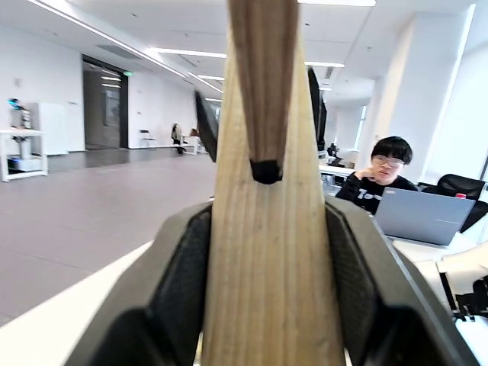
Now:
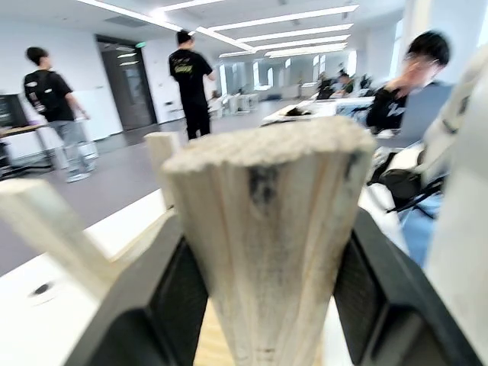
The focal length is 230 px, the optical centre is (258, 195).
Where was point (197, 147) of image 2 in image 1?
moved
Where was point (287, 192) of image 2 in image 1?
moved
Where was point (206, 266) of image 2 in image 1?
moved
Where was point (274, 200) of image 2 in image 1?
moved
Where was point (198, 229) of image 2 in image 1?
moved
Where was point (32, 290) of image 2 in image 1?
out of view
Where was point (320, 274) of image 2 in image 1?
moved
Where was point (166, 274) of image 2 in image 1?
on the gripper
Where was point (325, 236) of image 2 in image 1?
moved
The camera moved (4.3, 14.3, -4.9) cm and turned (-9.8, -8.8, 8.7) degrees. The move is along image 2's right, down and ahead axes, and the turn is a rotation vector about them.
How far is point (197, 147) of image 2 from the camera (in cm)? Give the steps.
Match in image 1: it moved, so can't triangulate
Depth by eye ~ 6.2 cm
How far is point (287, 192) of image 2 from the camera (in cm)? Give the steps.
Match in image 1: it moved, so can't triangulate
Depth by eye ~ 5.6 cm
